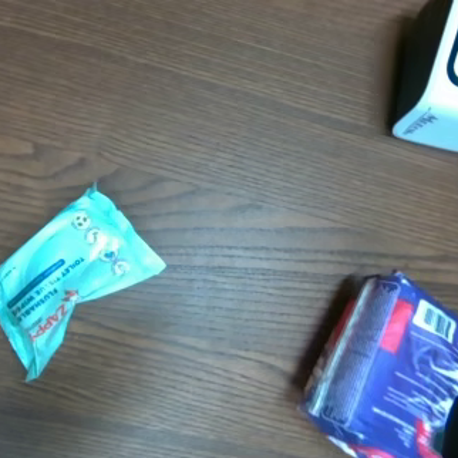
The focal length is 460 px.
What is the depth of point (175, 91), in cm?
37.9
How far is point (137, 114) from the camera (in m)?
0.371
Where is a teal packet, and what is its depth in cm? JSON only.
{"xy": [86, 256], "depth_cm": 32.9}
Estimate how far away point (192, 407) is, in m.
0.358
